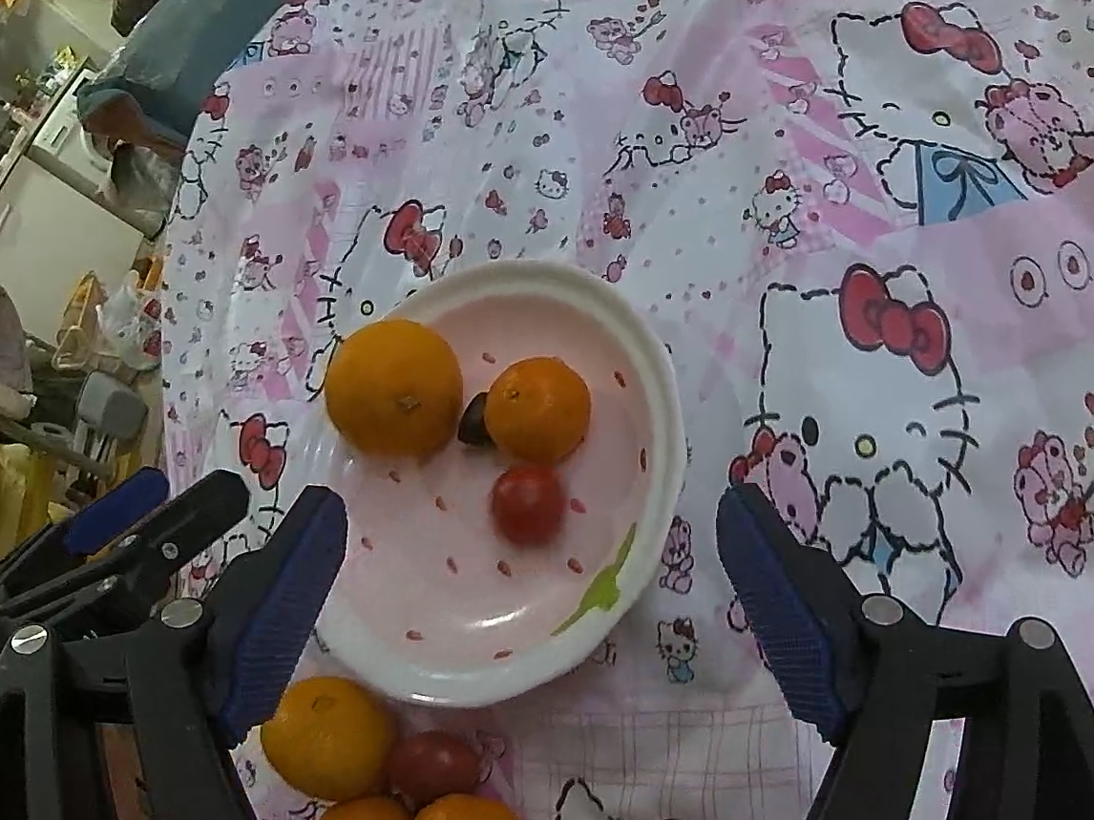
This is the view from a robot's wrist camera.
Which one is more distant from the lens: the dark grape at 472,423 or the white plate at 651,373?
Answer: The dark grape
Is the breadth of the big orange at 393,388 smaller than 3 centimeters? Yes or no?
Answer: No
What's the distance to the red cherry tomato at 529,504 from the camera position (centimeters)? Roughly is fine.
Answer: Approximately 22 centimeters
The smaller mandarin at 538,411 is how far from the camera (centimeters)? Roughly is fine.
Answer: Approximately 22 centimeters
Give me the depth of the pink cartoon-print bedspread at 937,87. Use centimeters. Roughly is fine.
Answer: Approximately 20 centimeters
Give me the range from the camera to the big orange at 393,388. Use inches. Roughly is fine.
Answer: Approximately 10 inches
